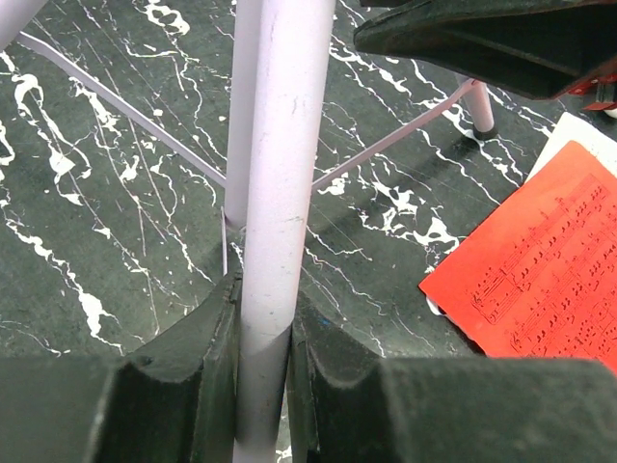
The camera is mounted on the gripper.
Find which of the point at x=188, y=188 and the point at x=292, y=76 lies farther from the camera. Format: JSON
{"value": "point at x=188, y=188"}
i need the depth for the point at x=521, y=105
Use inches. Format: JSON
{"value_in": 15.4}
Is the point at x=157, y=171 nearer than 20 in to the camera or not? Format: JSON
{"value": true}
I need to know: is the point at x=495, y=28 over 8 in from the camera? Format: JSON
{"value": false}
Report the depth value at the point at x=38, y=348. Use inches. Format: JSON
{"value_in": 9.2}
From where this photo was taken, how far away is the point at x=40, y=161 in inches? Format: JSON
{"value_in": 10.8}
what's the real distance the point at x=292, y=76 to the point at x=157, y=171
Use inches. Format: JSON
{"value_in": 9.4}
